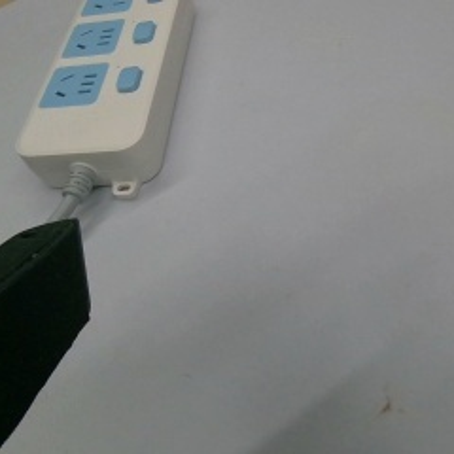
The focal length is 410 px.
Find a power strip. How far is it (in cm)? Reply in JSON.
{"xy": [97, 127], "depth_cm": 20.6}
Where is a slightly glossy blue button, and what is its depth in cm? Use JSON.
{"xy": [131, 76], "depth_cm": 22.0}
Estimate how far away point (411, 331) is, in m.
0.160
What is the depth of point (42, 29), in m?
0.318
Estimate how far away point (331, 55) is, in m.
0.252
